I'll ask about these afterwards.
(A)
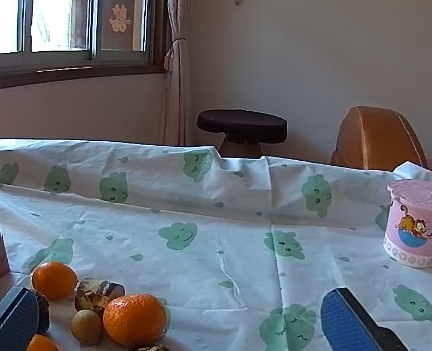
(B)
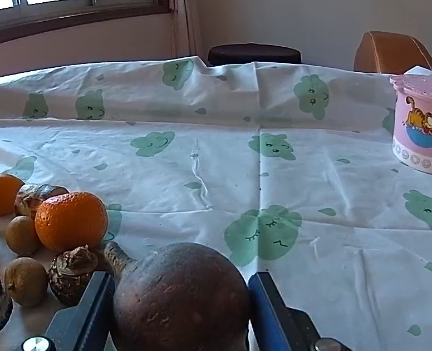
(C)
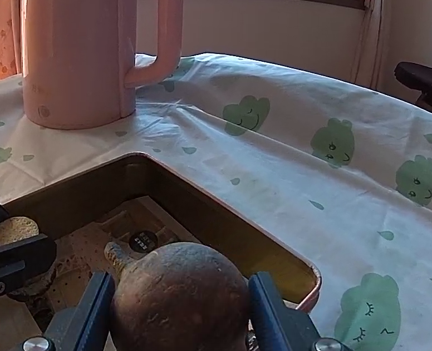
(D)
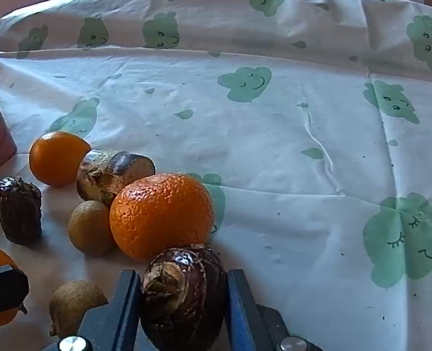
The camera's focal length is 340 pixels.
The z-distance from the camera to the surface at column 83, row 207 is 16cm.
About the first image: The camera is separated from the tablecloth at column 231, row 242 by 39cm.
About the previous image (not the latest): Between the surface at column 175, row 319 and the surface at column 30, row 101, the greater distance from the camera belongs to the surface at column 30, row 101.
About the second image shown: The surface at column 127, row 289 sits 10cm from the camera.
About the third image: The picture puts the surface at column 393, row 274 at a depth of 21cm.
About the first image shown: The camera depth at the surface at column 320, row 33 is 226cm.
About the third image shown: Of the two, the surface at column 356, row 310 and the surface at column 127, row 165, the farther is the surface at column 127, row 165.
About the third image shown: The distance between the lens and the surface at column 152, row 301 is 9cm.
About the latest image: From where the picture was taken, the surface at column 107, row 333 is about 8cm away.
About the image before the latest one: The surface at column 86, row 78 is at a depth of 33cm.
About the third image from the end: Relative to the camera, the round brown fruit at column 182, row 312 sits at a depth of 9cm.
